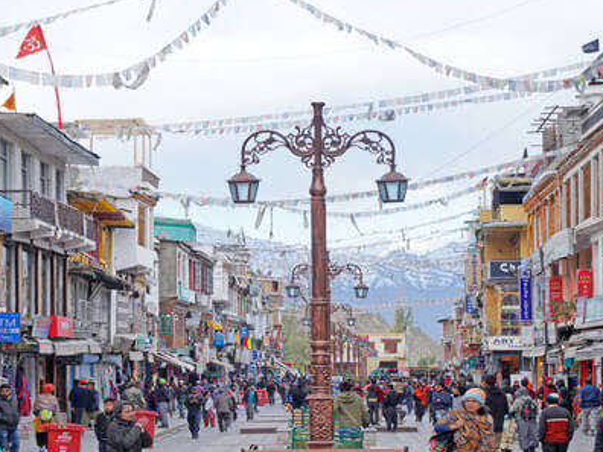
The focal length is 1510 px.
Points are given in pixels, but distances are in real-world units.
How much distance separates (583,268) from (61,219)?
18.2m

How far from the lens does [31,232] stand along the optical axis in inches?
1751

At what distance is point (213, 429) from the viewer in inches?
1972

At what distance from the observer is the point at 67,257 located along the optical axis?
168 feet

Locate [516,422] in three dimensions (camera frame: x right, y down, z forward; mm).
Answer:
(4225, 3855, 29840)

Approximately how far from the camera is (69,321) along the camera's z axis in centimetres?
4890

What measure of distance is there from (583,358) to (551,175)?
1497 cm

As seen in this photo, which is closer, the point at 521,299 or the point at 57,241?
the point at 57,241

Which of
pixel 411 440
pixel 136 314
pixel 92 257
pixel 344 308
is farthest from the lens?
pixel 344 308

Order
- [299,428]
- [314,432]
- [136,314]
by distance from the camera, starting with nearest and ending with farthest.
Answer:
[314,432] → [299,428] → [136,314]

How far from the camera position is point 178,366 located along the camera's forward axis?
234 feet

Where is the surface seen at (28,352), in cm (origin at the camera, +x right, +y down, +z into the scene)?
(-827, 382, 4551)

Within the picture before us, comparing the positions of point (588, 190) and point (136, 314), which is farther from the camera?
point (136, 314)

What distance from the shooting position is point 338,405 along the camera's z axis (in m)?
25.8

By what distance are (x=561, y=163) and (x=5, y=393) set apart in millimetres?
32014

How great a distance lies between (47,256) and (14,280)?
424 cm

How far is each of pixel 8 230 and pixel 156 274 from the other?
119 ft

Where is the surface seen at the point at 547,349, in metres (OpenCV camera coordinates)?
(8.98, 4.51, 55.68)

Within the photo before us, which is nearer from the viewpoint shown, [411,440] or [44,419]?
[44,419]

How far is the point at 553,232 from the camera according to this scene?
194ft

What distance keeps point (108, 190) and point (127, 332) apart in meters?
6.44

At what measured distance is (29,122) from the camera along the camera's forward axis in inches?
1699

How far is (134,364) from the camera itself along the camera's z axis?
221ft
